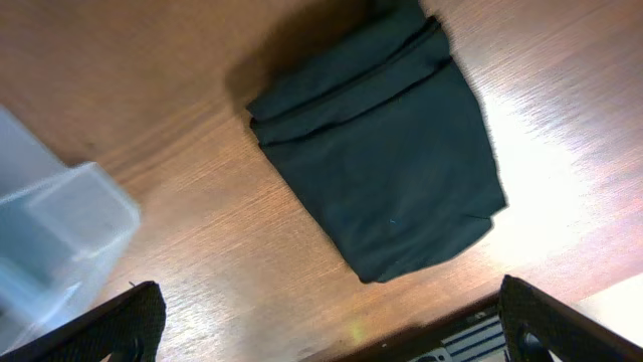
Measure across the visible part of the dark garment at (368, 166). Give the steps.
True size ≈ 17.0 cm
Endpoints: (304, 206), (475, 100)
Size in pixels = √((475 − 304)² + (206 − 100)²) = 201 px
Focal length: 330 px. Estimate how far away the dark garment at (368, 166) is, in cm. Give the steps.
Distance from the camera = focal length × true size / size in pixels = 330 × 17.0 / 201 = 27.9 cm
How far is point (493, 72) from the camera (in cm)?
27.4
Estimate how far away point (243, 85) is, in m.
0.267
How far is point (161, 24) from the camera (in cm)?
24.7
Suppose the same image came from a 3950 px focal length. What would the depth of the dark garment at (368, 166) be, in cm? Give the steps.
Distance from the camera = focal length × true size / size in pixels = 3950 × 17.0 / 201 = 334.1 cm
